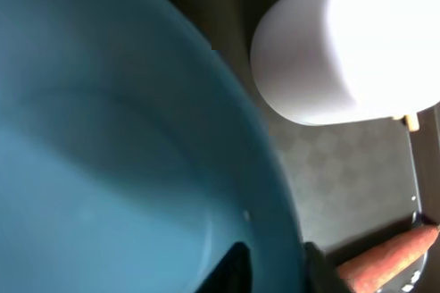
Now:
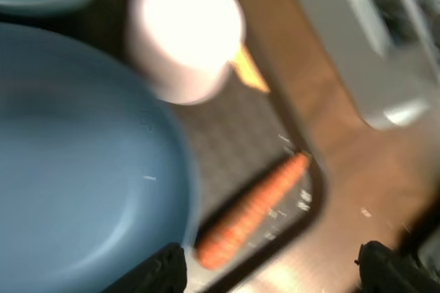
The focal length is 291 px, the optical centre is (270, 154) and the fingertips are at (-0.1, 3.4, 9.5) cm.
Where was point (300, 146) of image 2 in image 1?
[434, 217]
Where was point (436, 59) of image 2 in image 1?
out of view
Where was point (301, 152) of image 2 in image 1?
[435, 226]
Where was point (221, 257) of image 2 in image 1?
out of view
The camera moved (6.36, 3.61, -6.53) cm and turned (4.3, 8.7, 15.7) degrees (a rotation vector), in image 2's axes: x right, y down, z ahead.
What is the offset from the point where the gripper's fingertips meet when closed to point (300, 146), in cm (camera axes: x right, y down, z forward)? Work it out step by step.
In image 1: (434, 217)
Lens distortion: small
Without the rotation = (434, 217) rotated by (-4.3, -8.7, -15.7) degrees = (395, 196)
Parallax in x = 395 - 300 = 95 px
Pixels from centre = 395 - 270 = 125 px
Depth = (focal length * move right - pixels from centre * move ahead) / parallax = (291 * 6.36 - 125 * (-6.53)) / 95 = (1850.76 - (-816.25)) / 95 = 2667.01 / 95 = 28.1 cm
Right of the camera = (x - centre x) * depth / focal length = (300 - 270) * 28.1 / 291 = 2.9 cm
Down from the camera = (y - centre y) * depth / focal length = (146 - 154) * 28.1 / 291 = -0.8 cm
Offset = (right, down, depth) - fingertips = (2.9, -0.8, 28.1) - (-0.1, 3.4, 9.5) = (3.0, -4.2, 18.6) cm
Would closing now pinch that exact spot? no
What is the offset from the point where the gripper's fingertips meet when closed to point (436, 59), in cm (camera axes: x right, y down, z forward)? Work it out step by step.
In image 1: out of view, so can't triangulate
Estimated depth ~ 21.8 cm
Right of the camera ~ 12.6 cm
Down from the camera ~ -7.2 cm
Offset = (right, down, depth) - fingertips = (12.6, -7.2, 21.8) - (-0.1, 3.4, 9.5) = (12.7, -10.6, 12.3) cm
Would closing now pinch that exact spot? no
